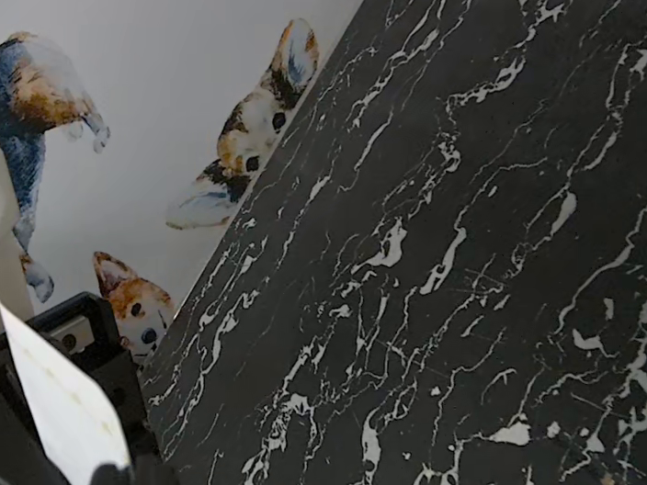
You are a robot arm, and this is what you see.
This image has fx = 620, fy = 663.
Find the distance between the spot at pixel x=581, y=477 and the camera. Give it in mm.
It's about 377 mm away.
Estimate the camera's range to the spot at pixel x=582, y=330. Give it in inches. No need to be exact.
16 in from the camera.
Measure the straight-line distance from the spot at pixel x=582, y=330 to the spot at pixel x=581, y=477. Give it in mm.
The distance is about 71 mm.
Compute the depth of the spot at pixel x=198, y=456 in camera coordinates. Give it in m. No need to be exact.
I'd estimate 0.60 m.
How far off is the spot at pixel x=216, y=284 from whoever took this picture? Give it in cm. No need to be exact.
Roughly 70 cm.
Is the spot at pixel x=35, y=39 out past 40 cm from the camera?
yes
